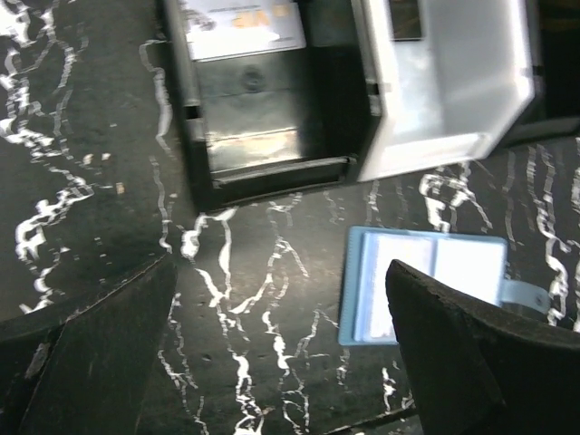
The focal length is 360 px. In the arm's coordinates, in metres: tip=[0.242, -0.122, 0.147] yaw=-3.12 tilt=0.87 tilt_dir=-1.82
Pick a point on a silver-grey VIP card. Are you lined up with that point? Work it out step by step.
Silver-grey VIP card: pixel (227, 29)
Going straight down, the gripper lands at: (230, 237)
Gap right in the image ≈ -0.004 m
Gap up in the image ≈ 0.155 m
Image right, in the arm's axes = (cos(yaw), sin(yaw)) = (cos(-3.12), sin(-3.12)) = (-1.000, -0.022)
Image up, in the arm's axes = (-sin(yaw), cos(yaw)) = (0.022, -1.000)
Move = gap right * image right + gap up * image up = -0.004 * (-1.000, -0.022) + 0.155 * (0.022, -1.000) = (0.007, -0.155) m
Goal = tip + move = (0.242, -0.122) + (0.007, -0.155) = (0.249, -0.277) m
Distance to move = sqrt(0.007^2 + (-0.155)^2) = 0.155 m
Lined up (within 0.02 m)? 0.155 >= 0.02, so no
